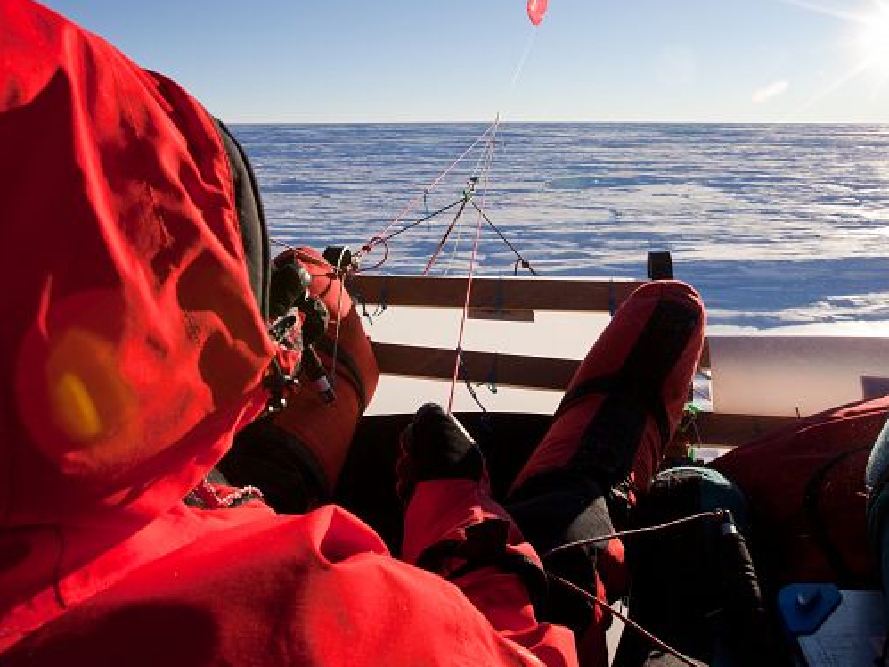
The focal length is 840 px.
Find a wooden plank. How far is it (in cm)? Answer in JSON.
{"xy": [494, 291], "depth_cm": 169.2}
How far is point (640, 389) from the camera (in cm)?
129.6
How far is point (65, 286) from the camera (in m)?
0.49
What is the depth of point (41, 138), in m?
0.49
